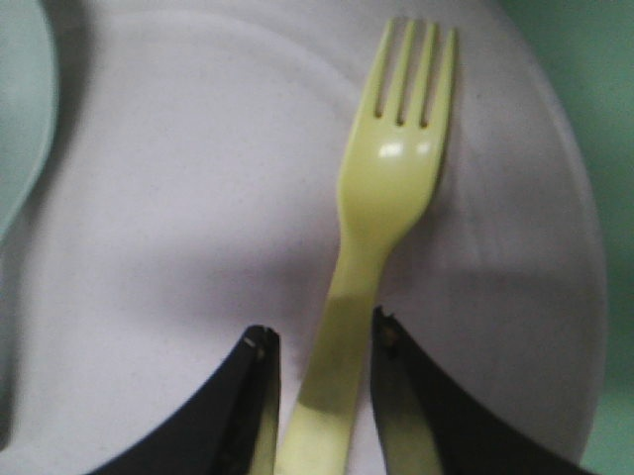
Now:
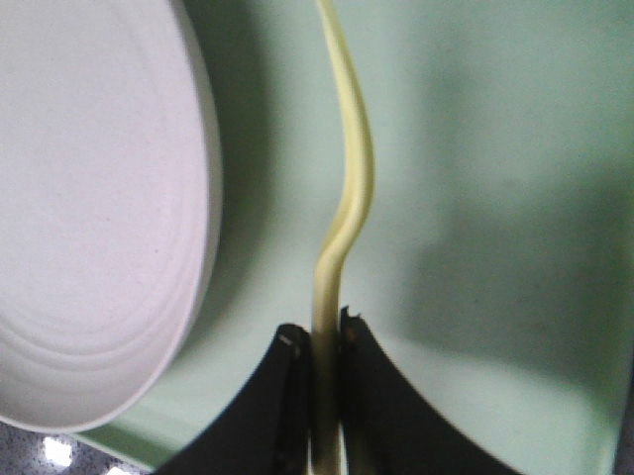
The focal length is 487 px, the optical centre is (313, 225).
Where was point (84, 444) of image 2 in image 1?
out of view
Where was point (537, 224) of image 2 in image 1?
out of view
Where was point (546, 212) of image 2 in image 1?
out of view
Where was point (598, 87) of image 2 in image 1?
out of view
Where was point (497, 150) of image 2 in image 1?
out of view
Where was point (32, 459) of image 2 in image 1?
out of view
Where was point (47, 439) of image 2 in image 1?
out of view
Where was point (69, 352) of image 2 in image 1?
out of view
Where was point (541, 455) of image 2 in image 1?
out of view
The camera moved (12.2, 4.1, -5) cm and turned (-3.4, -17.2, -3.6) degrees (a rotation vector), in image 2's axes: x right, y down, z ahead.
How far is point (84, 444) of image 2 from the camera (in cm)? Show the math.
In image 1: out of view, so can't triangulate
Estimated depth ≈ 24.2 cm
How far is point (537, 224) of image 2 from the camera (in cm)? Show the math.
In image 1: out of view, so can't triangulate
Estimated depth ≈ 13.5 cm
